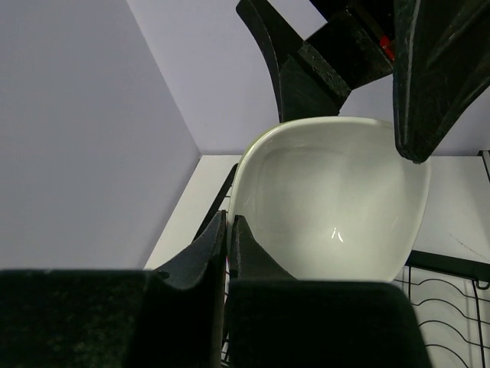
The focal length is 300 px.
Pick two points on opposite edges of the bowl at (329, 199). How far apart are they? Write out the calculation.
Real span ≈ 10.0 cm
Edge pixels: (230, 196), (425, 200)
Apparent span = √((425 - 230)² + (200 - 196)²) = 195 px
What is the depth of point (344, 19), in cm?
17.6
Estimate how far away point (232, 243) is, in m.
0.103
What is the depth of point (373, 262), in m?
0.172
